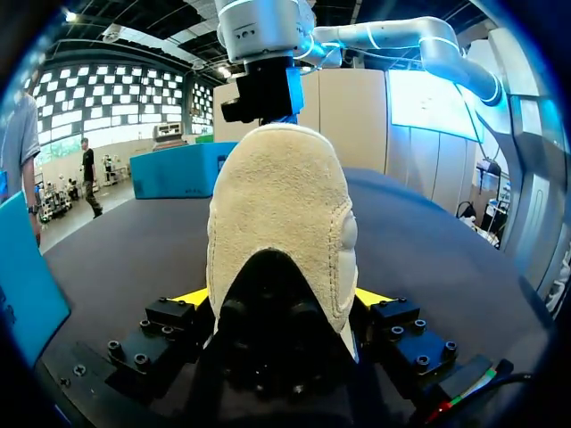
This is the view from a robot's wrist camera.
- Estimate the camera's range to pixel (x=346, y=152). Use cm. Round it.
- The z-distance from the camera to pixel (x=346, y=152) is 205 centimetres.
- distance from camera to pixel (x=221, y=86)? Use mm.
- In this image, the depth of pixel (x=221, y=86) is roughly 2192 millimetres.
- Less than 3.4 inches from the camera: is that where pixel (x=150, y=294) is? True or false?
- false
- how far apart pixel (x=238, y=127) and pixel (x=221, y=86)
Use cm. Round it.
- The Euclidean distance from pixel (x=238, y=127) to pixel (x=221, y=86) measures 79 centimetres.
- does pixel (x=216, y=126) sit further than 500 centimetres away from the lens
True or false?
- false
